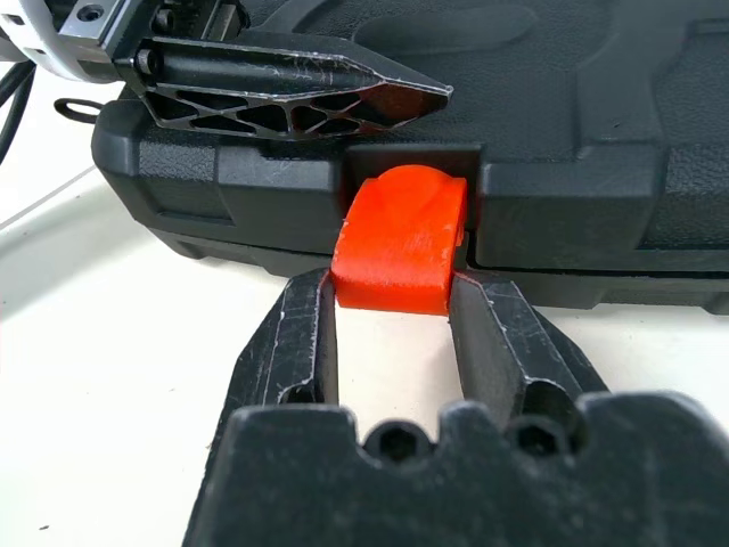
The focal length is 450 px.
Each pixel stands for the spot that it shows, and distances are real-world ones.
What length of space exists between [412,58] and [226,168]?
65 millimetres

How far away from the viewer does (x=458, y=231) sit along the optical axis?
109 mm

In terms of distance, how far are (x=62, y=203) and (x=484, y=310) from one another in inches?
9.07

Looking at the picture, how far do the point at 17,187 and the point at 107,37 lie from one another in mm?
191

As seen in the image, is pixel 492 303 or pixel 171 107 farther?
pixel 171 107

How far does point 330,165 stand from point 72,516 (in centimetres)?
13.4

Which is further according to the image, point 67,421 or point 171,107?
point 67,421

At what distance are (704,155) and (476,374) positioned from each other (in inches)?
2.73

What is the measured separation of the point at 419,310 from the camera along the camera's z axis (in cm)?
10.3

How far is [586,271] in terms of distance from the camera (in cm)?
12.0

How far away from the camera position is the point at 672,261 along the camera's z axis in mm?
110

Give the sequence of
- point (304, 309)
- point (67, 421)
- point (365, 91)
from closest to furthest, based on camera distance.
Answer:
point (304, 309) → point (365, 91) → point (67, 421)

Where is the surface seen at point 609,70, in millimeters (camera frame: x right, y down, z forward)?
(65, -52, 116)

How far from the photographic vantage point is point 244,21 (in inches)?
5.41

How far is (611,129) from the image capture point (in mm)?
104

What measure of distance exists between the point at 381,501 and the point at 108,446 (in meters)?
0.139

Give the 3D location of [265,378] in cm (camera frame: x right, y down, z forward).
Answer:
(-1.4, 1.6, 6.5)

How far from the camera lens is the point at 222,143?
0.418 feet

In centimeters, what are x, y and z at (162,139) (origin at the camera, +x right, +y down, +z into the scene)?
(-6.0, -3.9, 13.5)

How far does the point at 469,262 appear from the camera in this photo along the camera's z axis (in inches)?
5.07

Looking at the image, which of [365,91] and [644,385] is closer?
[365,91]

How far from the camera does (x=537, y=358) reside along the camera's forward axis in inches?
2.62

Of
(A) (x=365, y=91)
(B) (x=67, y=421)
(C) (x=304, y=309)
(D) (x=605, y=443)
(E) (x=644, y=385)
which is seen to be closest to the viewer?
(D) (x=605, y=443)
